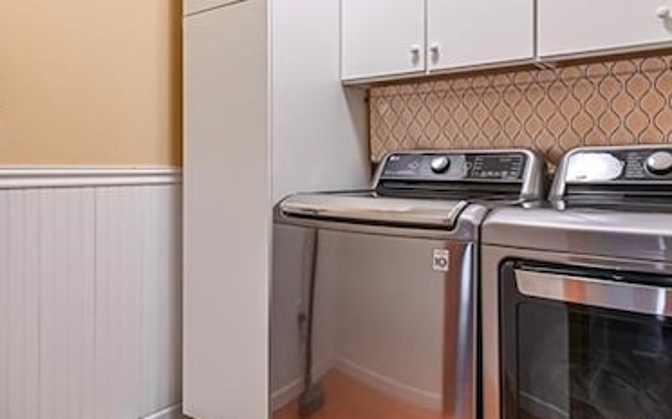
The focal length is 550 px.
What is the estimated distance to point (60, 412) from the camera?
185cm

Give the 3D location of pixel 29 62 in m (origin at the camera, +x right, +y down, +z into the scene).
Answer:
(-0.93, -0.45, 1.70)

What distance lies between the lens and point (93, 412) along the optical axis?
1933 millimetres

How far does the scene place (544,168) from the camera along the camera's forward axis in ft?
5.40

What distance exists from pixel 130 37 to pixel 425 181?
115cm

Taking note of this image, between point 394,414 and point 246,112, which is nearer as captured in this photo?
point 394,414

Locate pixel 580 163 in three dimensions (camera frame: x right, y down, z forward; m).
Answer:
(0.69, -0.13, 1.52)

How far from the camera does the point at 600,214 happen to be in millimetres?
1168

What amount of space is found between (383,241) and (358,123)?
2.55ft

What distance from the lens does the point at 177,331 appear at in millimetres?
2171

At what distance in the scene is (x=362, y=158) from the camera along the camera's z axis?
209cm

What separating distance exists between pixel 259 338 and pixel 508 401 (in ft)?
2.74

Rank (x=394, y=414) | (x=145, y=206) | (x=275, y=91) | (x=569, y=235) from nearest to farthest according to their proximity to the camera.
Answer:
(x=569, y=235) → (x=394, y=414) → (x=275, y=91) → (x=145, y=206)

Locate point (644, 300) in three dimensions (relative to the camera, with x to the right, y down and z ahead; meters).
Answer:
(0.58, 0.17, 1.03)

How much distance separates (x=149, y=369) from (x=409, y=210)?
128cm

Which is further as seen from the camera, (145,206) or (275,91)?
(145,206)

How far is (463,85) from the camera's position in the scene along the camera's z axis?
1932mm

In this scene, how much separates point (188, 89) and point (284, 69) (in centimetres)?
42

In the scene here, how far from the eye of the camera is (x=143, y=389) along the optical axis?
2.08 meters

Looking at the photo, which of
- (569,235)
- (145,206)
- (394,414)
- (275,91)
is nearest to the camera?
(569,235)

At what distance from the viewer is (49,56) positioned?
174 cm

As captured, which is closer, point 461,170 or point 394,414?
point 394,414

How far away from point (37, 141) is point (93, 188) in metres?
0.23
